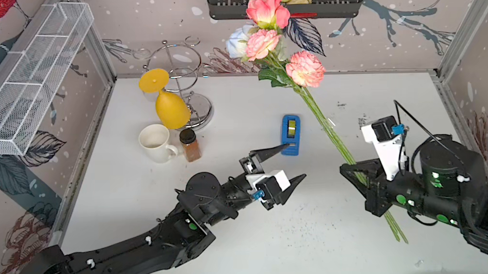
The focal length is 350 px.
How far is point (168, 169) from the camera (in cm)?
100.3
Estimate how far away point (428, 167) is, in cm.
44.9
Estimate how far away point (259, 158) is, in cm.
64.6
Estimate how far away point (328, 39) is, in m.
1.188
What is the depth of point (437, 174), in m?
0.445
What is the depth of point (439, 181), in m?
0.449
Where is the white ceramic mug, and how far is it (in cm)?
(154, 137), 98.9 cm
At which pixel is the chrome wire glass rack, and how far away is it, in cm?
(181, 61), 123.4 cm
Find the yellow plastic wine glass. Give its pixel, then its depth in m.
(171, 111), 0.921 m
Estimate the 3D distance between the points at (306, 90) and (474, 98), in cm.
75.6
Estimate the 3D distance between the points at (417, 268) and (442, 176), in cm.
50.4
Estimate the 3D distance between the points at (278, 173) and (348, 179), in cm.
13.2
